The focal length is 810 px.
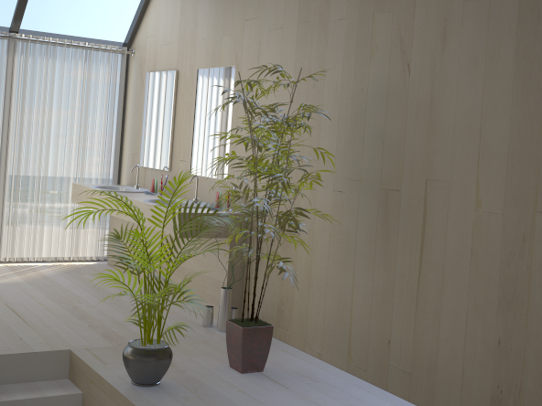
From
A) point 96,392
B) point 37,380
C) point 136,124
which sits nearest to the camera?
point 96,392

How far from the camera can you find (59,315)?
564 cm

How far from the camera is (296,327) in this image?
525 centimetres

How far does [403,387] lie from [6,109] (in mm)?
4631

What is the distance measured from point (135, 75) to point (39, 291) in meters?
2.39

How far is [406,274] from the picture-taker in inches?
171

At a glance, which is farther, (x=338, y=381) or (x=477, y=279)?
(x=338, y=381)

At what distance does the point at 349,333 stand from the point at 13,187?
397 cm

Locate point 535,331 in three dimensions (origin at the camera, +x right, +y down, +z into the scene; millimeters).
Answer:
(1163, 564, 3599)

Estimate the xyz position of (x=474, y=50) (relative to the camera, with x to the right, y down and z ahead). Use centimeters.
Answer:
(100, -75, 392)

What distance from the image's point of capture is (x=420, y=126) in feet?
14.0

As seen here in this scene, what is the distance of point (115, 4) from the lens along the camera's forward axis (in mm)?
17391

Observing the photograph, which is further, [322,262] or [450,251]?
[322,262]

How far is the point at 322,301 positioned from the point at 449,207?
49.0 inches

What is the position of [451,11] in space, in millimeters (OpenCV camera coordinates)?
(922, -977, 4065)

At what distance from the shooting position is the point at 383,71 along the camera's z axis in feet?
14.9

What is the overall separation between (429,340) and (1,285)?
376 cm

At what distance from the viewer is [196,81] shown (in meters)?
6.60

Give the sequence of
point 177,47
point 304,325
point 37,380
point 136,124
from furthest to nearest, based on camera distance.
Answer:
1. point 136,124
2. point 177,47
3. point 304,325
4. point 37,380

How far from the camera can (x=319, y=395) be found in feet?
14.1

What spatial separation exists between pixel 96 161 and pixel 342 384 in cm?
409

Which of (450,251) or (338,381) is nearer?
(450,251)

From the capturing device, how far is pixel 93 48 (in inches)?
299
